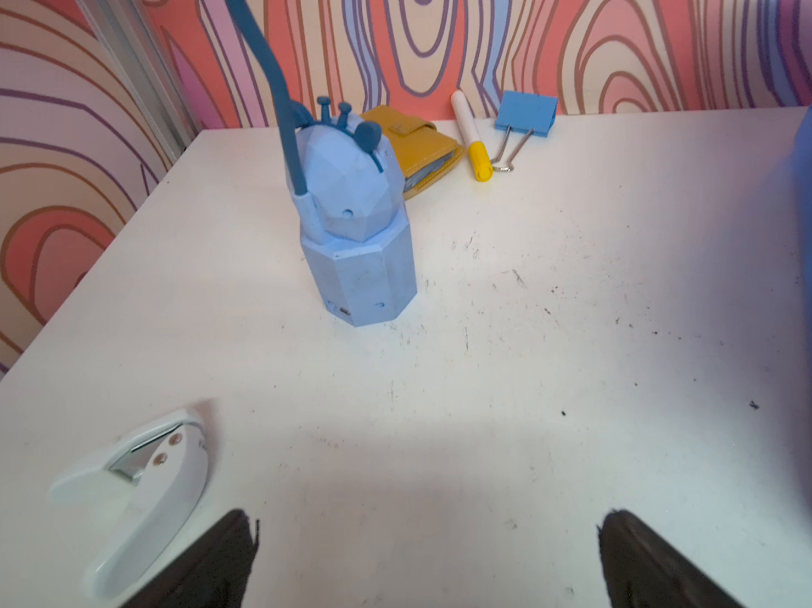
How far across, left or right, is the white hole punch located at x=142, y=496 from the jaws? left 11.4cm
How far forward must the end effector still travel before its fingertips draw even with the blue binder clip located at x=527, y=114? 32.1cm
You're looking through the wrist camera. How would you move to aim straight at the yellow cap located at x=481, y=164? right 4.5cm, up 6.1cm
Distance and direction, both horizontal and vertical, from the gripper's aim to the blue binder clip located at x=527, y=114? right 9.4cm, up 9.6cm
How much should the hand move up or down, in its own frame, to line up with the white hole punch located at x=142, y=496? down 3.8cm
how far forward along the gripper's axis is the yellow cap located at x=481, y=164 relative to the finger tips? 25.7cm
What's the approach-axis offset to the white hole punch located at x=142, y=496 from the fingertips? 4.1cm
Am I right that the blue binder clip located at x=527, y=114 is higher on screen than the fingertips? yes
